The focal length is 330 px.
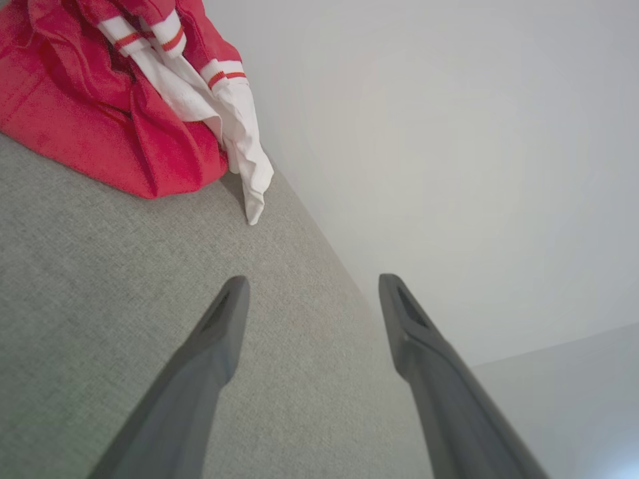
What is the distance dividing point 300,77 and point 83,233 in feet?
1.50

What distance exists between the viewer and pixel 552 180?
0.56 meters

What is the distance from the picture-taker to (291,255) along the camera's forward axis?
1.054 feet

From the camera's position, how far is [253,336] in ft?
0.75

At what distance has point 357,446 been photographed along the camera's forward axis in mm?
281

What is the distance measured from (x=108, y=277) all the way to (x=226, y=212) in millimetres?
111

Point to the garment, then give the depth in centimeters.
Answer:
(93, 113), 18.4 centimeters

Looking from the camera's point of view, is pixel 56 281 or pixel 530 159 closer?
pixel 56 281

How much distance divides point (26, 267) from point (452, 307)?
0.75 m

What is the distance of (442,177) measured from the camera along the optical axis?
58.3 cm

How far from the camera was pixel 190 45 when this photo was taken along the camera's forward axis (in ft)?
0.64

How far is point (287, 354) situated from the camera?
0.25 m

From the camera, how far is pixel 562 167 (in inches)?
21.50

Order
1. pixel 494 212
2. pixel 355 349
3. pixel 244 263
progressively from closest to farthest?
pixel 244 263 → pixel 355 349 → pixel 494 212

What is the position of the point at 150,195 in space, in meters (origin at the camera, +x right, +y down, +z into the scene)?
(-0.100, -0.026, 0.192)

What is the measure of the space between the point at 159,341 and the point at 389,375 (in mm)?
310

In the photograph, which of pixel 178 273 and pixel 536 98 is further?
pixel 536 98

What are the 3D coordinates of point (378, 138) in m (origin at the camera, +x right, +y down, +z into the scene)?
(0.101, -0.173, 0.562)
